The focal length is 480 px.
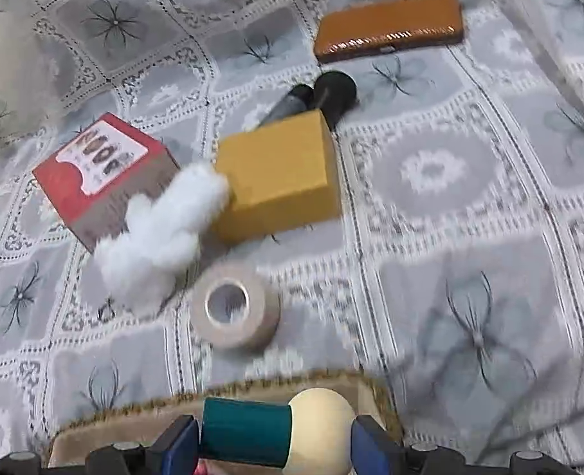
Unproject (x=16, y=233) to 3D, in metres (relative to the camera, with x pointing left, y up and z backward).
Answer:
(0.288, 0.013, -0.449)

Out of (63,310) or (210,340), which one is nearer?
(210,340)

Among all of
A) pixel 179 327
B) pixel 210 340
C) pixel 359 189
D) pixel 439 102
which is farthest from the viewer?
pixel 439 102

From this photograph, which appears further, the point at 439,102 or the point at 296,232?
the point at 439,102

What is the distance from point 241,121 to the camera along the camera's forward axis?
0.43 m

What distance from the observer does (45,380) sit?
12.08 inches

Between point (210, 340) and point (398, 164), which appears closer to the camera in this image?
point (210, 340)

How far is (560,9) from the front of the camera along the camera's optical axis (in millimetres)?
305

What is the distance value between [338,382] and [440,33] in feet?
1.08

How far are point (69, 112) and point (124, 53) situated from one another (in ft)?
0.40

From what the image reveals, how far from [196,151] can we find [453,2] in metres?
0.29

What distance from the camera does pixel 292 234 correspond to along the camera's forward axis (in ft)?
1.03

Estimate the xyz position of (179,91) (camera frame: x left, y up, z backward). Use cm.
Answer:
(12.6, 17.0, -52.5)

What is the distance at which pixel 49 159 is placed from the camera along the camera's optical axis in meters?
0.40

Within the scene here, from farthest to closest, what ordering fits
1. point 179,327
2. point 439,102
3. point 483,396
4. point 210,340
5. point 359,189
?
point 439,102 > point 359,189 > point 179,327 > point 210,340 > point 483,396

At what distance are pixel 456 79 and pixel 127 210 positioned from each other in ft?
0.90

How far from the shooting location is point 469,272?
0.25 meters

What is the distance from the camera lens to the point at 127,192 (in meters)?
0.33

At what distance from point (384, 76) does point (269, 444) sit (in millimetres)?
351

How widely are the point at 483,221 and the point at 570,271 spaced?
0.06 m

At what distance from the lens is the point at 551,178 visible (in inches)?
10.35

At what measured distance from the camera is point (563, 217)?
9.67 inches

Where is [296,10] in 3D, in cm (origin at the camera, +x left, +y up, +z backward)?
(-0.7, 24.8, -48.4)
